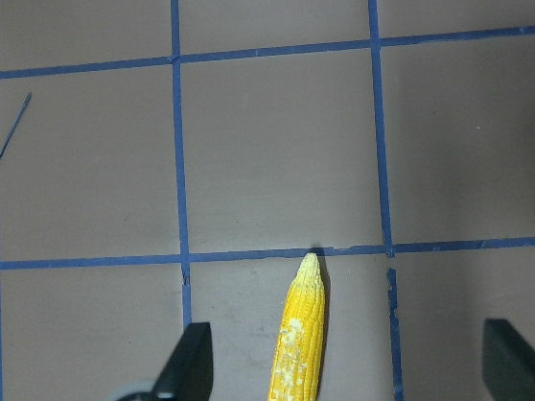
- Say the move that gets the fingers lined up with the corn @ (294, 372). I need it in centimeters. Reply in plain English.
- Just 2.8 cm left and 18.5 cm down.
- Compute the distance along the gripper's forward axis from the finger tips to the corn. I need it in centimeters. Reply in plain English.
- Roughly 28.9 cm.
